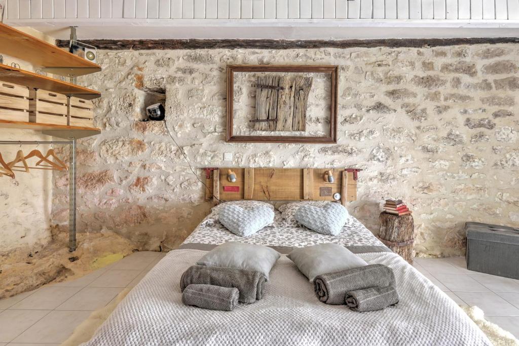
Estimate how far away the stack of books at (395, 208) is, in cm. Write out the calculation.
Endpoints: (383, 209), (411, 211)
Physical size: about 26.2 cm
Size in the image = sqrt((411 - 383)^2 + (211 - 209)^2) = 28 px
Focal length: about 320 px
Distance = focal length * physical size / size in the image = 320 * 26.2 / 28 = 299.4 cm
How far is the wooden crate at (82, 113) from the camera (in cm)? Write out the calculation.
Endpoints: (81, 98), (81, 126)
Physical size: about 26.5 cm
Size in the image = 126 - 98 = 28 px
Distance = focal length * physical size / size in the image = 320 * 26.5 / 28 = 302.9 cm
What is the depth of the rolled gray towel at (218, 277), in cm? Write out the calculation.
Endpoints: (180, 277), (263, 288)
Physical size: about 38.4 cm
Size in the image = sqrt((263 - 180)^2 + (288 - 277)^2) = 84 px
Distance = focal length * physical size / size in the image = 320 * 38.4 / 84 = 146.3 cm
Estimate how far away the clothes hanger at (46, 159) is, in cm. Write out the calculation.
Endpoints: (24, 158), (66, 165)
Physical size: about 38.2 cm
Size in the image = sqrt((66 - 24)^2 + (165 - 158)^2) = 43 px
Distance = focal length * physical size / size in the image = 320 * 38.2 / 43 = 284.3 cm
